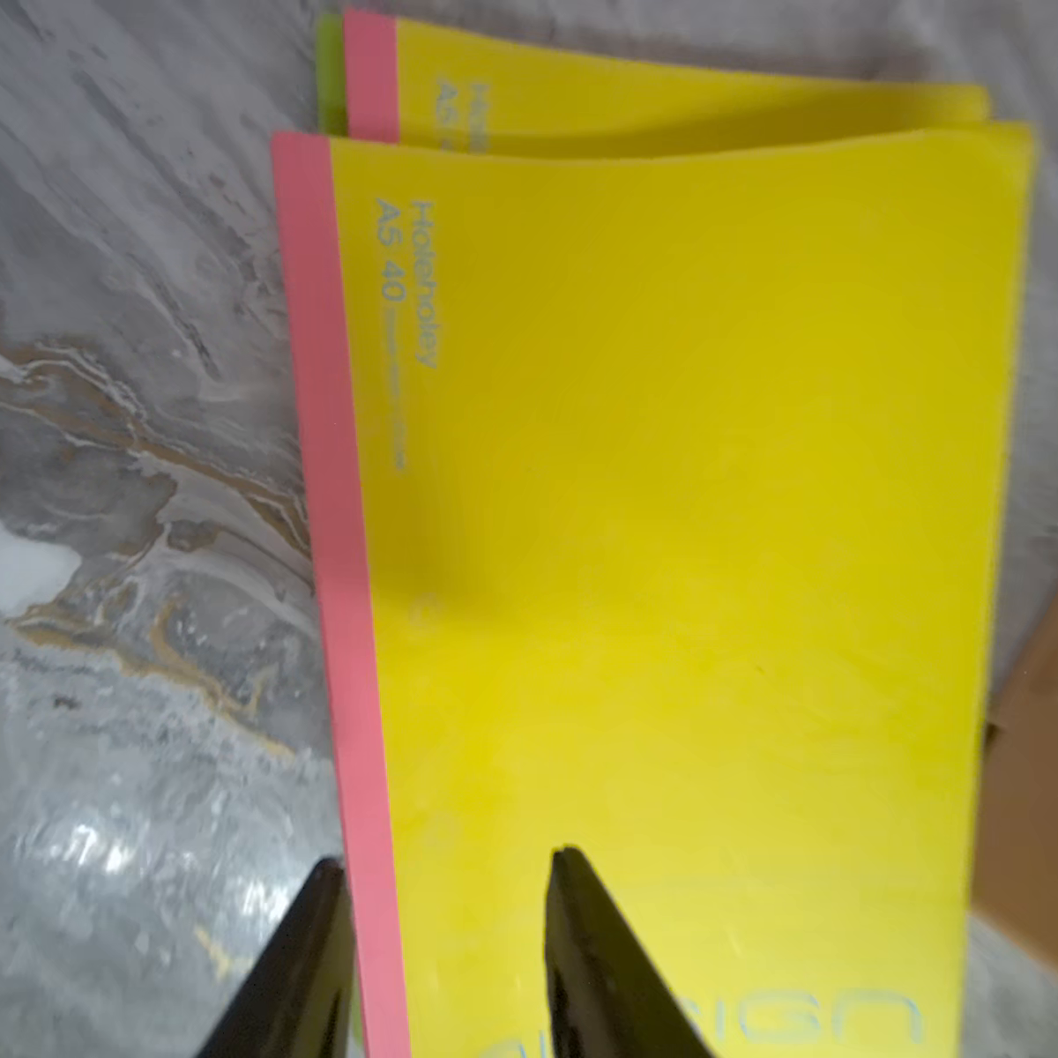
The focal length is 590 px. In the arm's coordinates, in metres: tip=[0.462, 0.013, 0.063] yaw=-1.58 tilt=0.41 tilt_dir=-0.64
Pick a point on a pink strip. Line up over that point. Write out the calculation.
Pink strip: pixel (302, 211)
Spot straight below the gripper: (411, 771)
Gap right in the image ~ -0.018 m
Gap up in the image ~ 0.103 m
Image right, in the arm's axes = (cos(yaw), sin(yaw)) = (cos(-1.58), sin(-1.58)) = (-0.009, -1.000)
Image up, in the arm's axes = (-sin(yaw), cos(yaw)) = (1.000, -0.009)
Move = gap right * image right + gap up * image up = -0.018 * (-0.009, -1.000) + 0.103 * (1.000, -0.009) = (0.103, 0.017) m
New position = tip + move = (0.462, 0.013) + (0.103, 0.017) = (0.565, 0.030) m
Distance to move = sqrt(0.103**2 + 0.017**2) = 0.104 m
Lined up before the move (within 0.02 m)? 0.104 >= 0.02, so no
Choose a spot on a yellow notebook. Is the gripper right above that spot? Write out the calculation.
Yellow notebook: pixel (650, 383)
Spot straight below the gripper: (411, 771)
Gap right in the image ~ 0.050 m
Gap up in the image ~ 0.076 m
Image right, in the arm's axes = (cos(yaw), sin(yaw)) = (cos(-1.58), sin(-1.58)) = (-0.009, -1.000)
Image up, in the arm's axes = (-sin(yaw), cos(yaw)) = (1.000, -0.009)
Move = gap right * image right + gap up * image up = 0.050 * (-0.009, -1.000) + 0.076 * (1.000, -0.009) = (0.076, -0.051) m
New position = tip + move = (0.462, 0.013) + (0.076, -0.051) = (0.538, -0.038) m
Distance to move = sqrt(0.076**2 + (-0.051)**2) = 0.092 m
Lined up (within 0.02 m)? 0.092 >= 0.02, so no
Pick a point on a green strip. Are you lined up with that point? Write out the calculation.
Green strip: pixel (332, 53)
Spot straight below the gripper: (411, 771)
Gap right in the image ~ -0.011 m
Gap up in the image ~ 0.134 m
Image right, in the arm's axes = (cos(yaw), sin(yaw)) = (cos(-1.58), sin(-1.58)) = (-0.009, -1.000)
Image up, in the arm's axes = (-sin(yaw), cos(yaw)) = (1.000, -0.009)
Move = gap right * image right + gap up * image up = -0.011 * (-0.009, -1.000) + 0.134 * (1.000, -0.009) = (0.134, 0.010) m
New position = tip + move = (0.462, 0.013) + (0.134, 0.010) = (0.596, 0.023) m
Distance to move = sqrt(0.134**2 + 0.010**2) = 0.134 m
Lined up (within 0.02 m)? 0.134 >= 0.02, so no
